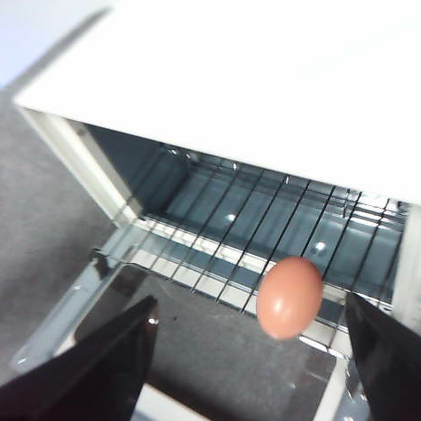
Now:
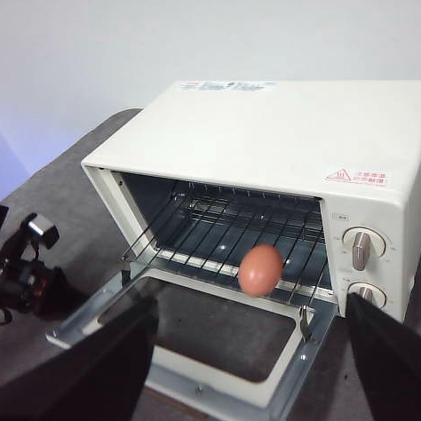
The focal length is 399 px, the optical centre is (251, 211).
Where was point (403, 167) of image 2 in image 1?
out of view
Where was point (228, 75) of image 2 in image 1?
out of view
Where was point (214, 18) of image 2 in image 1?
out of view
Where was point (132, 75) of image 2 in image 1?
out of view
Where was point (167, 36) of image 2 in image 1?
out of view
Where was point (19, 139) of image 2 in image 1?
out of view
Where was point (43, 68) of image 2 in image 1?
out of view
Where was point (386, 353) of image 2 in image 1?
on the gripper
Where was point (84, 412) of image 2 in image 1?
on the gripper
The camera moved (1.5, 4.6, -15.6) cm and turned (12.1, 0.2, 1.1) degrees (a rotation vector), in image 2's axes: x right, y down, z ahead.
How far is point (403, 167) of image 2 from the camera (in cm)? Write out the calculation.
Match in image 1: out of view, so can't triangulate
Depth by eye ≈ 33.4 cm
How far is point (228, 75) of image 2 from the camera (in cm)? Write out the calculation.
Match in image 1: out of view, so can't triangulate
Depth by eye ≈ 85.9 cm
